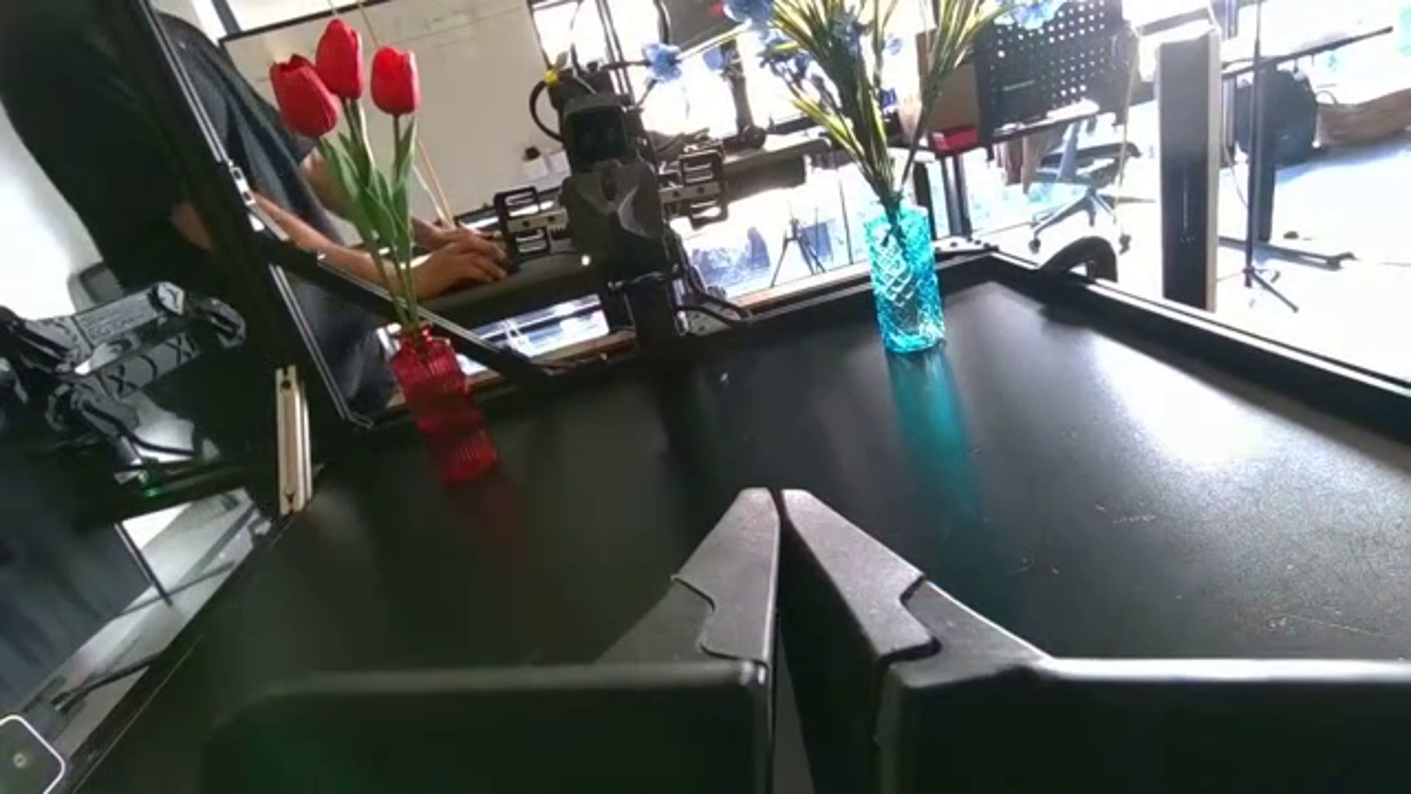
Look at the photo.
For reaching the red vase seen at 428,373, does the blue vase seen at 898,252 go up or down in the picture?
Down.

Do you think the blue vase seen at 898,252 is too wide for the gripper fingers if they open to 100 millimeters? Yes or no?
No.

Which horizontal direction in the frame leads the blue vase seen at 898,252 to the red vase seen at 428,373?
Left.

